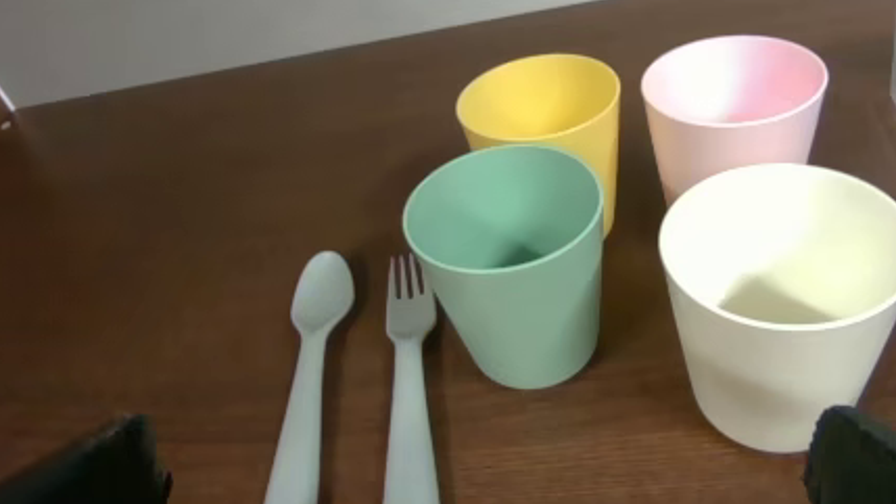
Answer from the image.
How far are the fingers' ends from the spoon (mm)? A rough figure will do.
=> Close to 276 millimetres.
